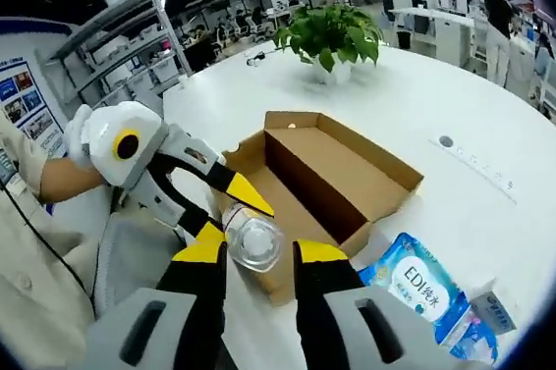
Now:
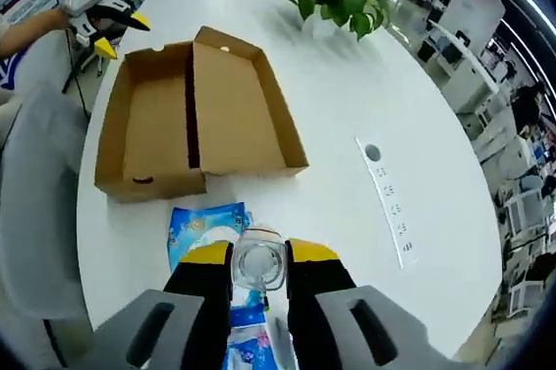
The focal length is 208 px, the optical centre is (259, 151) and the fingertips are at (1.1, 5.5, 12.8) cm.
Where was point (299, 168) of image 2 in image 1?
[418, 183]
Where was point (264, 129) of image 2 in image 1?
[370, 171]
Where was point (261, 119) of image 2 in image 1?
[361, 165]
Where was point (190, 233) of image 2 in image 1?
[379, 283]
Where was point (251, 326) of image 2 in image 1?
[463, 315]
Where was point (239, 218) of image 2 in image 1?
[408, 245]
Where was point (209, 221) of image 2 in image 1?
[389, 263]
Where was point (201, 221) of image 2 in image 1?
[383, 267]
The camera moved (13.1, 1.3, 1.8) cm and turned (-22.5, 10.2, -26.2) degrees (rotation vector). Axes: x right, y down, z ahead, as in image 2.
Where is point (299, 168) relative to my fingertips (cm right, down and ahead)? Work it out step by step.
Match in image 1: (418, 183)
Lens distortion: too large to triangulate
Depth ≈ 29.8 cm
Right of the camera ≈ 5.9 cm
Down from the camera ≈ 2.5 cm
From the fingertips = (right, down, depth) - fingertips = (5.9, 2.5, 29.8) - (1.1, 5.5, 12.8) = (4.8, -3.0, 17.0) cm
Is that point where the fingertips would close? no
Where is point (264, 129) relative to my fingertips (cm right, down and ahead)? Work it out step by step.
Match in image 1: (370, 171)
Lens distortion: too large to triangulate
Depth ≈ 35.4 cm
Right of the camera = (x - centre x) · depth / focal length = (264 - 259) · 35.4 / 208 = 0.9 cm
Down from the camera = (y - centre y) · depth / focal length = (129 - 151) · 35.4 / 208 = -3.7 cm
From the fingertips = (right, down, depth) - fingertips = (0.9, -3.7, 35.4) - (1.1, 5.5, 12.8) = (-0.2, -9.2, 22.6) cm
Is that point where the fingertips would close? no
